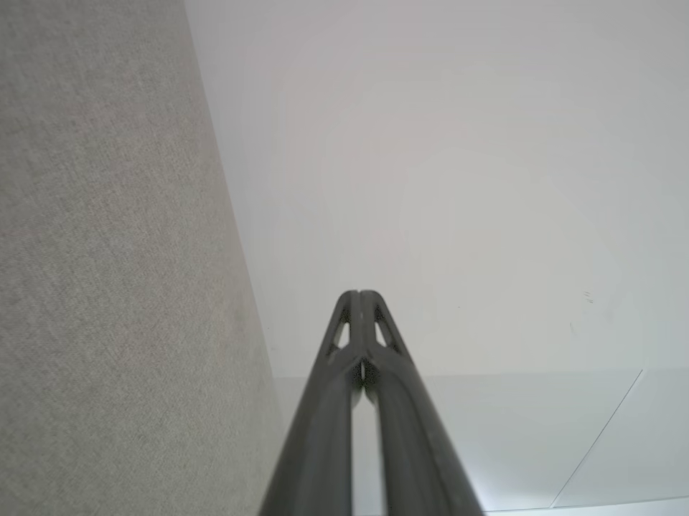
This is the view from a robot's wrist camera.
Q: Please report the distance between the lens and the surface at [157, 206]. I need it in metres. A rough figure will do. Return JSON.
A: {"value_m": 0.25}
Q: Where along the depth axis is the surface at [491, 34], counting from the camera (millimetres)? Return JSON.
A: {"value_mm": 433}
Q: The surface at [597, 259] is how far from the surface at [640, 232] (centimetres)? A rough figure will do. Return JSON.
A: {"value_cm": 8}
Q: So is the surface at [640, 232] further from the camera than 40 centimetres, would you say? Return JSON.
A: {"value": true}
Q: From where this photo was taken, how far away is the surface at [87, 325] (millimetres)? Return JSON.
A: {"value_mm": 186}
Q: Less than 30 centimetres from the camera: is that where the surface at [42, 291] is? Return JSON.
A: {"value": true}
